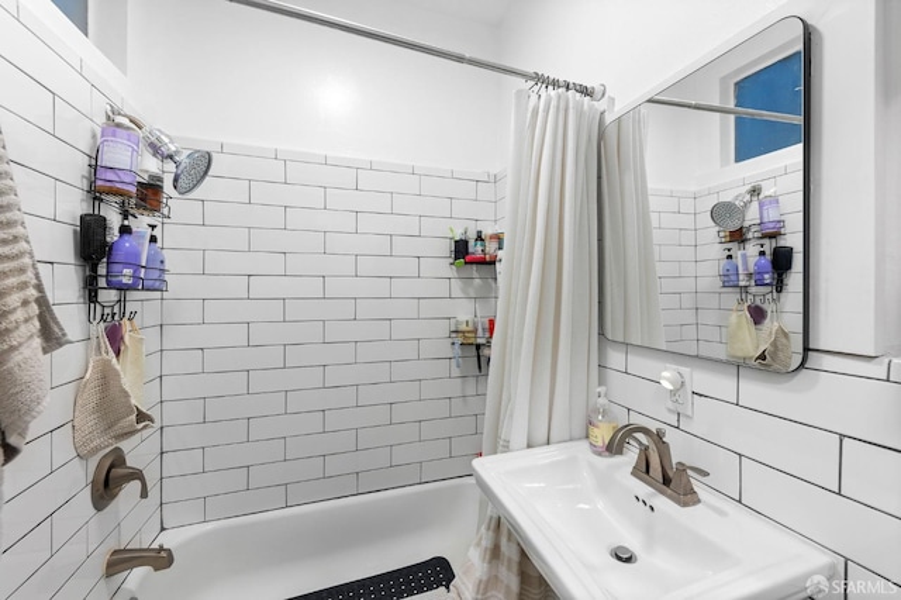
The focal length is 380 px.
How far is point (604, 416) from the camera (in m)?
1.148
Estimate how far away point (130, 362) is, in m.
1.246
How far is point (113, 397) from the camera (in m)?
1.084
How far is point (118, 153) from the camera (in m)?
1.058
